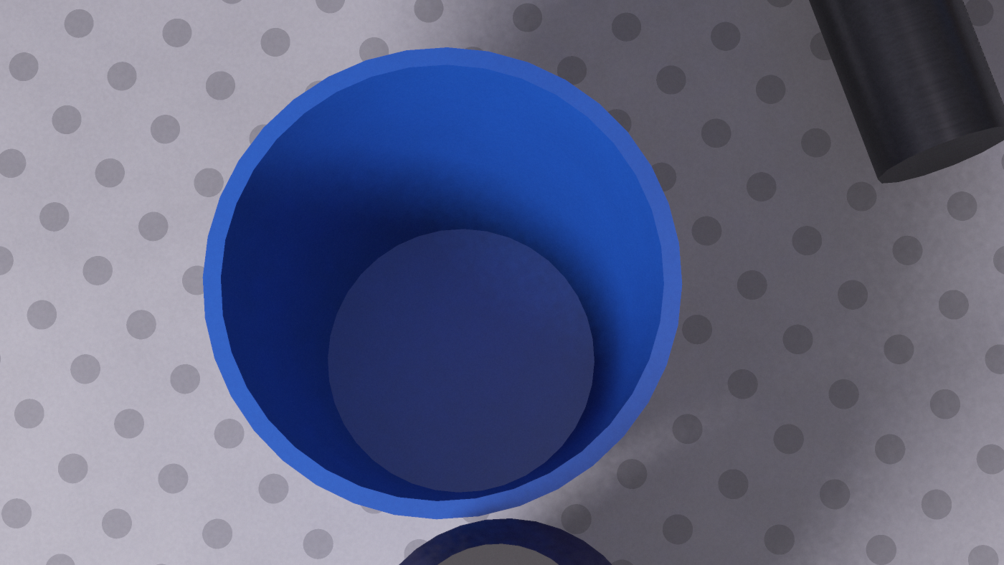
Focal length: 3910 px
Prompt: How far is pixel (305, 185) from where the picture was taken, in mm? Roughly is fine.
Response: 679 mm.

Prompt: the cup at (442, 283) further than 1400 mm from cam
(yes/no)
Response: No.

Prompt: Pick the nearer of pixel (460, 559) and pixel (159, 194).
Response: Pixel (460, 559).

